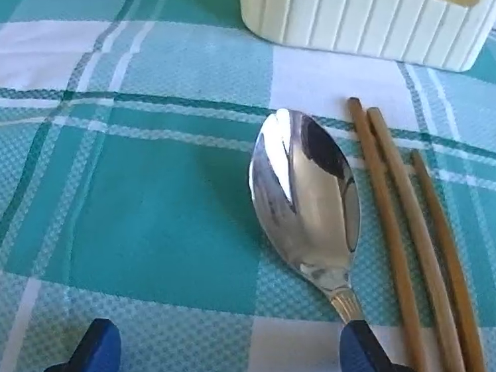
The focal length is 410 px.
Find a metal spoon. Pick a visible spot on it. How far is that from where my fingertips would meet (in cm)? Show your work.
Where the fingertips would meet: pixel (226, 329), depth ≈ 13.1 cm
Metal spoon: pixel (302, 186), depth ≈ 13.6 cm
Ahead = object depth − fingertip depth = 13.6 − 13.1 = 0.5 cm
Right of the fingertips ≈ 2.6 cm
Down from the fingertips ≈ -4.7 cm
Distance = √(ahead² + right² + down²) = √(0.5² + 2.6² + (-4.7)²) = 5.4 cm
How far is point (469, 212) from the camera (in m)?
0.160
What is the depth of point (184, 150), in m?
0.166
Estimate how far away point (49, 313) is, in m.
0.124
